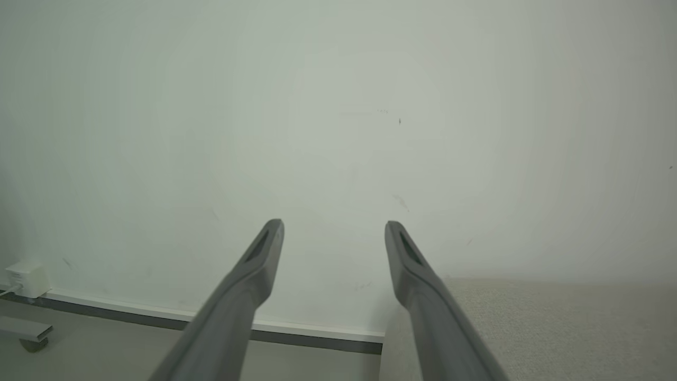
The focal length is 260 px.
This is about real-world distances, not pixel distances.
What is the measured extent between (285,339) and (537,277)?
667 millimetres

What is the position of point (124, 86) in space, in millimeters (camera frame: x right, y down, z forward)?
(-449, -265, 539)

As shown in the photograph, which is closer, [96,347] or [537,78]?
[537,78]

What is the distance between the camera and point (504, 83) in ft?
1.522

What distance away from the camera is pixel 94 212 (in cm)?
66.0

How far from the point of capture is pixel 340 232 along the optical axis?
0.610 meters

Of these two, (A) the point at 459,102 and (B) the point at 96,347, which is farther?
(B) the point at 96,347

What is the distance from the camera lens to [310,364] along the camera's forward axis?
0.678 meters

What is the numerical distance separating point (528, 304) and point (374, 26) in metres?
0.525

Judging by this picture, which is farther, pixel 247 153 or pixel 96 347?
pixel 96 347

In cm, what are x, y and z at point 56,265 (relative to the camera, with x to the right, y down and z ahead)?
(-83.1, 16.3, 74.0)

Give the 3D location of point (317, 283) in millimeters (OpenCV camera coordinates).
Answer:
(-47, 189, 670)

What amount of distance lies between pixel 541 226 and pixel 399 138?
36.7cm

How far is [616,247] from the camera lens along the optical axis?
0.539 meters

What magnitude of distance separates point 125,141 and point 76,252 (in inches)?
15.64

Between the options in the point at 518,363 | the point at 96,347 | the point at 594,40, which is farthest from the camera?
the point at 96,347

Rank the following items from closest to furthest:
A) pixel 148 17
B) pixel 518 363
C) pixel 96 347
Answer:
pixel 518 363
pixel 148 17
pixel 96 347

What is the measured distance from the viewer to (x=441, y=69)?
18.45 inches

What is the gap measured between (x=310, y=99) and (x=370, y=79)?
12.2cm

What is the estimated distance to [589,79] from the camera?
0.440m

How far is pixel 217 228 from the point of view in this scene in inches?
25.14

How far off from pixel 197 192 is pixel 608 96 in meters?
0.859

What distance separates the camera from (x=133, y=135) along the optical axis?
0.575 meters
